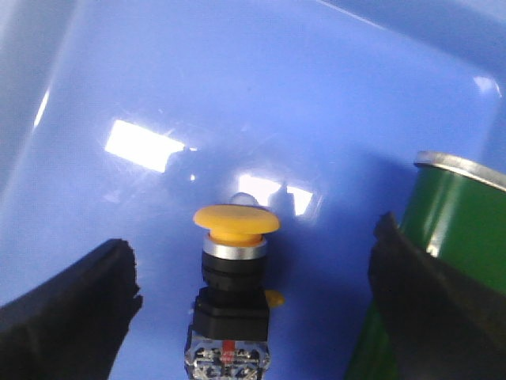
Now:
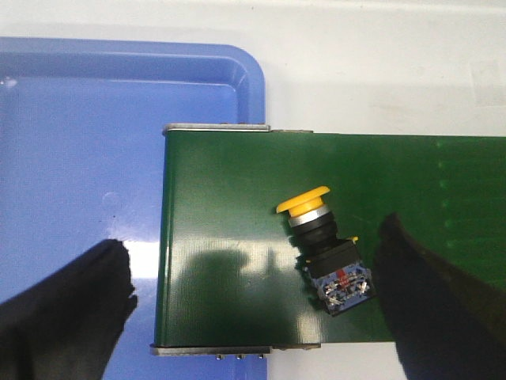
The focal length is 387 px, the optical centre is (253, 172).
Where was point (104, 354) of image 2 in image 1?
on the gripper
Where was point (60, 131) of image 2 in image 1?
[206, 62]
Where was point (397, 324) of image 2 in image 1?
on the gripper
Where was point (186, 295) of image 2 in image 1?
out of view
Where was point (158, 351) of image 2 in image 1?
out of view
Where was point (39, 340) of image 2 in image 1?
on the gripper
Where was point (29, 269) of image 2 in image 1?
hidden
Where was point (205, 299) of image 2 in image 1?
out of view
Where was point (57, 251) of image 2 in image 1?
[146, 260]
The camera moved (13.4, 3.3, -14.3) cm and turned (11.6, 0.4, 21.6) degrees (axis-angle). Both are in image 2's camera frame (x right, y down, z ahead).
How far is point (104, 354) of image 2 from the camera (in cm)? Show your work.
Match in image 1: it moves with the camera, so can't triangulate
Estimated depth: about 9.3 cm
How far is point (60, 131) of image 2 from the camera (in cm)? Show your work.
Match in image 1: (206, 62)
Lens distortion: small
With the camera's turn undone = (206, 62) rotated by (-11.6, -0.4, -21.6) degrees = (183, 166)
Parallax in x = 183 - 60 = 123 px
Pixels from centre = 183 - 253 = -70 px
Depth = (focal length * move right - pixels from centre * move ahead) / parallax = (387 * 13.4 - (-70) * (-14.3)) / 123 = (5185.8 - 1001) / 123 = 4184.8 / 123 = 34.0 cm
